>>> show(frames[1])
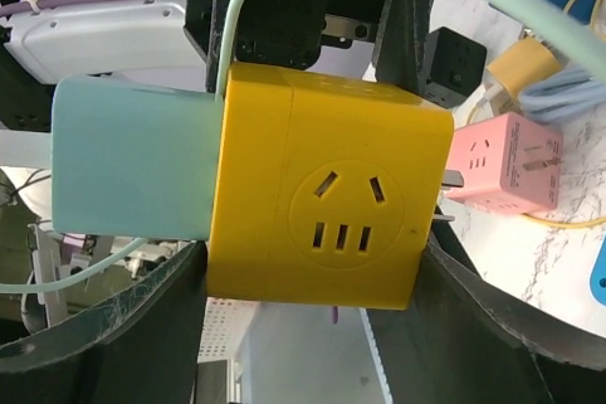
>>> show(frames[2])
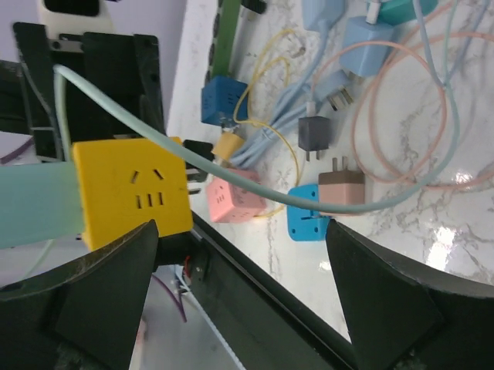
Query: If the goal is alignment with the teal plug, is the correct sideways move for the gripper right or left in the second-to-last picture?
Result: left
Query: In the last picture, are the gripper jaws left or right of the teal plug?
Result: left
